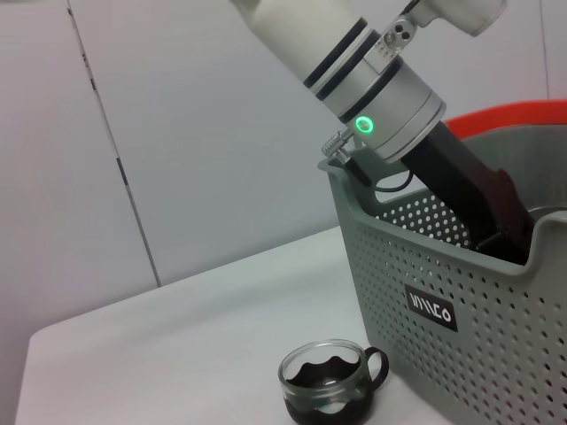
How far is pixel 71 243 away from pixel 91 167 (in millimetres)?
123

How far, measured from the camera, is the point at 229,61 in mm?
861

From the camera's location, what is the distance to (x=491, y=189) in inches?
17.12

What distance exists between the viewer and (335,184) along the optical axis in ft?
1.556

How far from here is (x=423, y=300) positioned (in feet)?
1.291

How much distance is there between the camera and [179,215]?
889 mm

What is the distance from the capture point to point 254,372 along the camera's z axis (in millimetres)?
559

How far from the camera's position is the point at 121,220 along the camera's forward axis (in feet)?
2.834

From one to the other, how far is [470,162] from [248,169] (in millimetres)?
524

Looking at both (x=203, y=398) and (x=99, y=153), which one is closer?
(x=203, y=398)

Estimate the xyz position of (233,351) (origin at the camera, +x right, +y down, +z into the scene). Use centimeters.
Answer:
(-6.3, 15.7, 61.0)

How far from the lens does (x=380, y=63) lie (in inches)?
15.97

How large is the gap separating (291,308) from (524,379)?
15.14 inches

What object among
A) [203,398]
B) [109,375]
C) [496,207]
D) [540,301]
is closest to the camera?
[540,301]

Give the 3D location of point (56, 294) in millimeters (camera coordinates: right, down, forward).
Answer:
(-367, 127, 854)

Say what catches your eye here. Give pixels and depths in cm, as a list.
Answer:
- bin [444, 292]: 36.4 cm

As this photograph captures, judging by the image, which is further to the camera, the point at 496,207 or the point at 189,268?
the point at 189,268

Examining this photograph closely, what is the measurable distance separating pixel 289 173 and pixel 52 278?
16.40 inches
